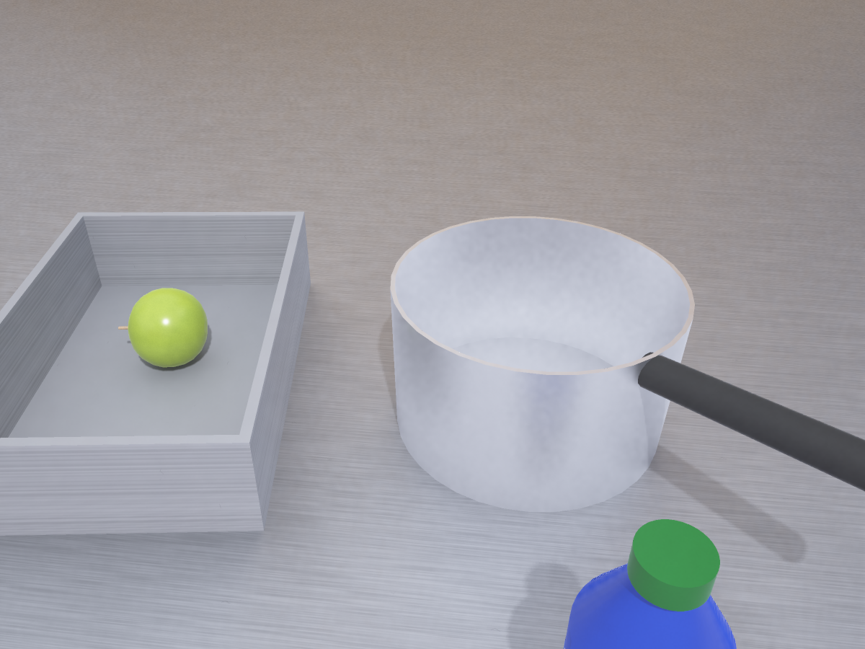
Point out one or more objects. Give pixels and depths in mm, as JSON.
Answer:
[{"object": "pot", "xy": [561, 324], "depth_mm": 637}]

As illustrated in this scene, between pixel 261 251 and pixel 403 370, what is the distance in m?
0.26

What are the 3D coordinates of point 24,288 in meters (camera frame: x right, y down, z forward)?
(-0.305, -0.027, 0.574)

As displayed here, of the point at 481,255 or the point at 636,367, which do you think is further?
the point at 481,255

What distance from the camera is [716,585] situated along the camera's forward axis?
0.45 meters

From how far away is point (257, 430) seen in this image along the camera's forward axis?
46.4 cm

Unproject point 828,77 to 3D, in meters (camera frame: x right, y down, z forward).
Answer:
(0.676, -0.421, 1.307)

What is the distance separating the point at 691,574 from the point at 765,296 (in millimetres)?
521

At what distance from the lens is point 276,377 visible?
0.53 m

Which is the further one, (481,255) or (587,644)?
(481,255)

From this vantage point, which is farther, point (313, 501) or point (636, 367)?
point (313, 501)

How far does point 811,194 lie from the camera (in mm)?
911

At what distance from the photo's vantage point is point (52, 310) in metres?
0.62

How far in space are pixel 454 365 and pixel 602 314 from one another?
204 millimetres

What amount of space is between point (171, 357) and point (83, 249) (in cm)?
16.7

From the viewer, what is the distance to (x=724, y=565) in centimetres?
46.4

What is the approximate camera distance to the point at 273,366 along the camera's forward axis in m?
0.52

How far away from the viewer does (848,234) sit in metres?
0.83
